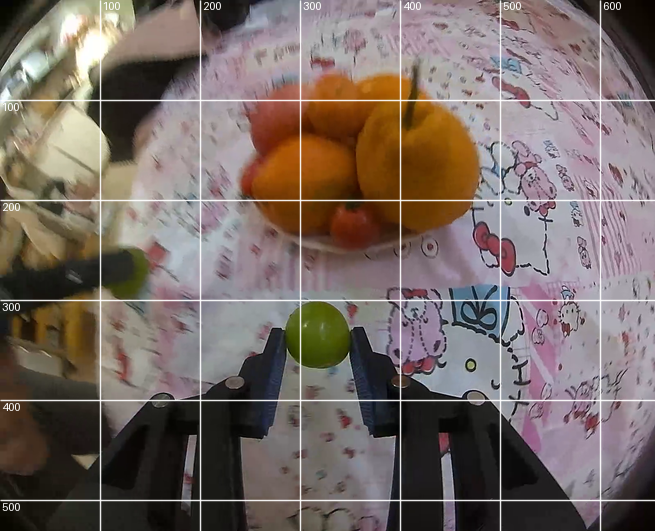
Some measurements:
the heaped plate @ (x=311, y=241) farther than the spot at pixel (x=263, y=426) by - 12.0 cm
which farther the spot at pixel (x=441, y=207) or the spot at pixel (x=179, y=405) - The spot at pixel (x=441, y=207)
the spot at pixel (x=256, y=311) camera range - 20.2 cm
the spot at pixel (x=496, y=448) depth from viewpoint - 4.3 cm
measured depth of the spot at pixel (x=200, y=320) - 21.1 cm
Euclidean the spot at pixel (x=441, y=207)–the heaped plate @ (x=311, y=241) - 9.5 cm
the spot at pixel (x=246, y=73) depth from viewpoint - 32.8 cm
